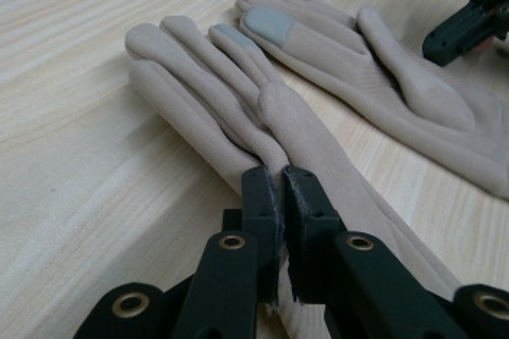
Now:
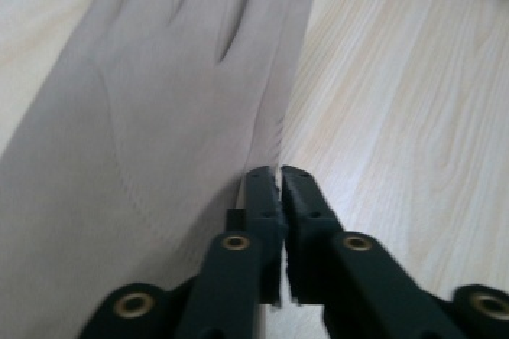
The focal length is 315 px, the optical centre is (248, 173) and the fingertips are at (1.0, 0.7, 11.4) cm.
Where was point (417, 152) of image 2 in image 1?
[446, 241]
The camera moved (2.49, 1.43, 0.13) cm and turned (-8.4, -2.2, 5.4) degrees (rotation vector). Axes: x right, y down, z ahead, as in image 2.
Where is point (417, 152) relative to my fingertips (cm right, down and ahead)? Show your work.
Same point in image 1: (446, 241)
Lens distortion: small
Without the rotation = (446, 241) rotated by (8.4, 2.2, -5.4) degrees = (463, 175)
Shift in x = 463 - 417 = 46 px
Pixels from centre = 463 - 248 = 215 px
Depth = (focal length · move right - pixels from centre · move ahead) / shift = (315 · 2.49 - 215 · 0.13) / 46 = (784.35 - 27.95) / 46 = 756.4 / 46 = 16.4 cm
Right of the camera = (x - centre x) · depth / focal length = (417 - 248) · 16.4 / 315 = 8.8 cm
Down from the camera = (y - centre y) · depth / focal length = (152 - 173) · 16.4 / 315 = -1.1 cm
Offset = (right, down, depth) - fingertips = (8.8, -1.1, 16.4) - (1.0, 0.7, 11.4) = (7.8, -1.8, 5.0) cm
Between the fingers? no
